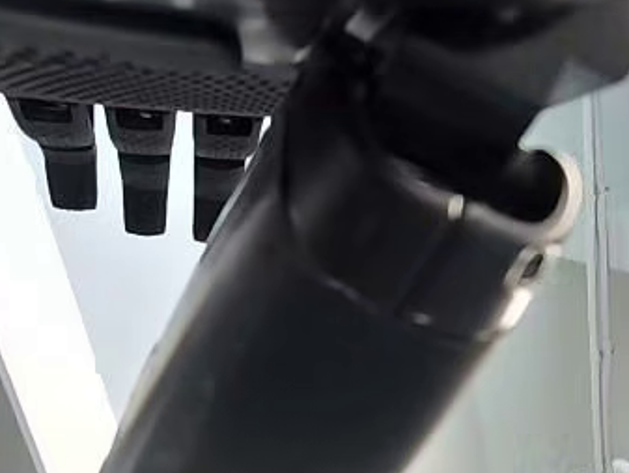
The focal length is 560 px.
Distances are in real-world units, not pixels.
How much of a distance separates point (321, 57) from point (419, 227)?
20 mm

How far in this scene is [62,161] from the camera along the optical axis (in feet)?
0.443

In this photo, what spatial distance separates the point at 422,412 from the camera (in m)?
0.063

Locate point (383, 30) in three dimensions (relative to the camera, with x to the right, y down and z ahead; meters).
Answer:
(0.006, -0.020, 0.056)

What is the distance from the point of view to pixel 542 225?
0.055 metres

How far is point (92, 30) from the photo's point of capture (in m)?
0.054

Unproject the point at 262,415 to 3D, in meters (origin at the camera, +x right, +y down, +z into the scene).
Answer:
(-0.006, 0.020, 0.064)

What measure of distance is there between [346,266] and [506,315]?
0.054 ft

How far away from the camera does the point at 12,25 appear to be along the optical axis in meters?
0.052

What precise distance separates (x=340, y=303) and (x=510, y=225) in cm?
1.7

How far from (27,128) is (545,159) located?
110 mm

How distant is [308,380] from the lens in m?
0.061

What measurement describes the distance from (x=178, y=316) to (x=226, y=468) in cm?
1.9

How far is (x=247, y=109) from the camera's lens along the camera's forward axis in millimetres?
89

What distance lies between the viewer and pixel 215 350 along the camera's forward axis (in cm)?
6.1

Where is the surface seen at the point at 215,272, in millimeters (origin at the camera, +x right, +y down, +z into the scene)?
(-11, 4, 62)

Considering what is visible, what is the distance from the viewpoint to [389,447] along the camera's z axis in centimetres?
6.5
